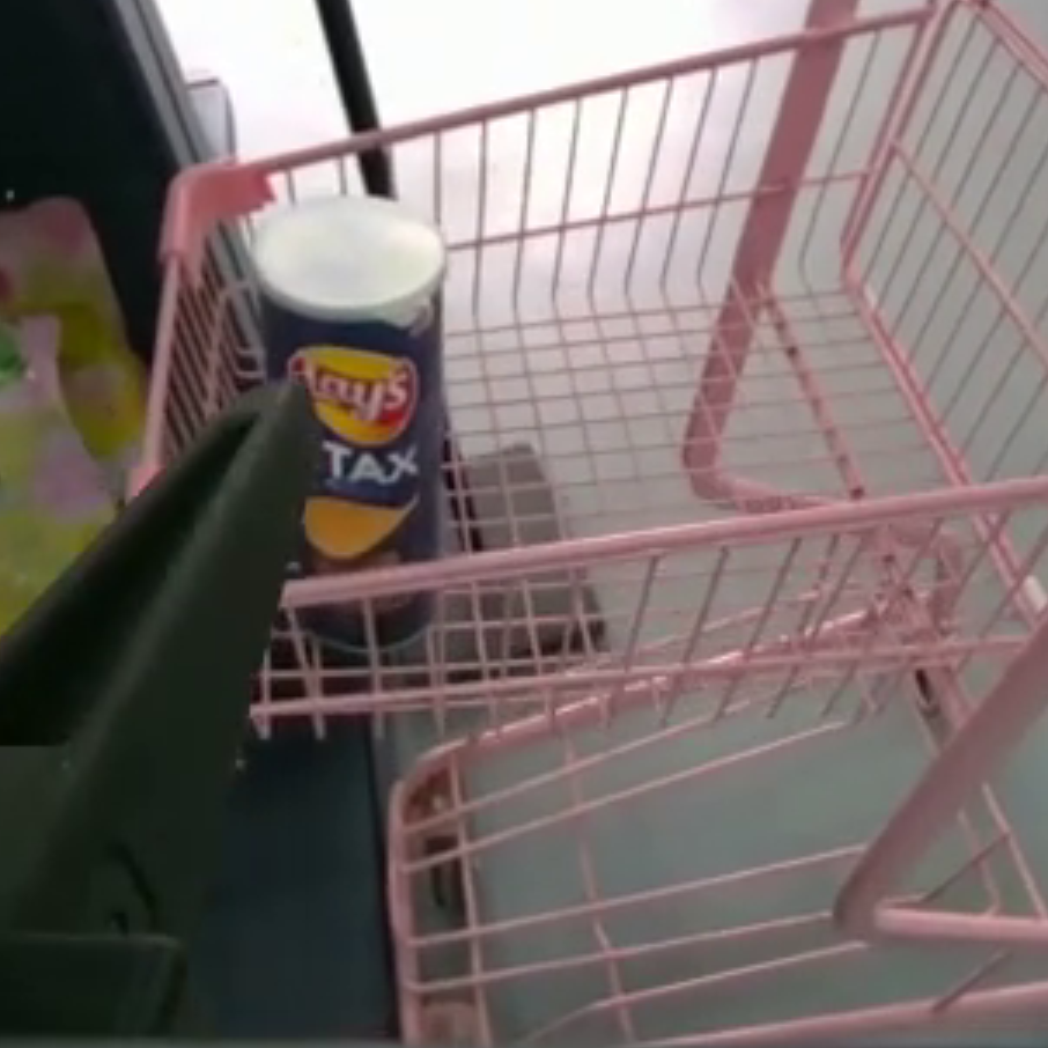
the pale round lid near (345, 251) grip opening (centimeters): 7
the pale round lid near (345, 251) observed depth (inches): 16
